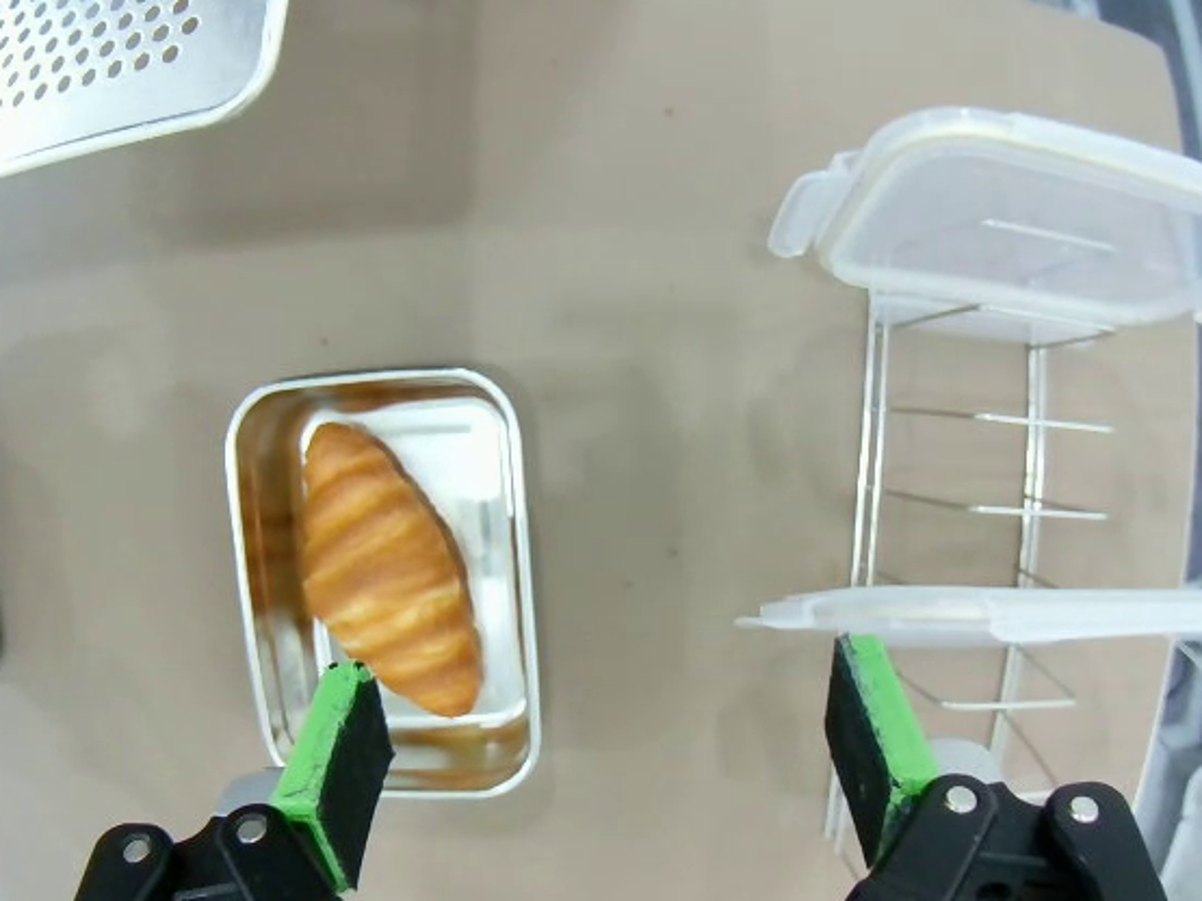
Two claims: the croissant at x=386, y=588 is to the left of the lid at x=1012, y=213, or the croissant is to the right of the lid, from the camera's view. Which direction appears in the true claim: left or right? -> left
If the camera pans steadily, which direction, right or left, makes the croissant drop out of view soonest? -> right
Turn this picture through a full turn: is the lid then on the left or right of it? -> right
Viewed upside down, would the lid look lower in the photo than the croissant? -> yes
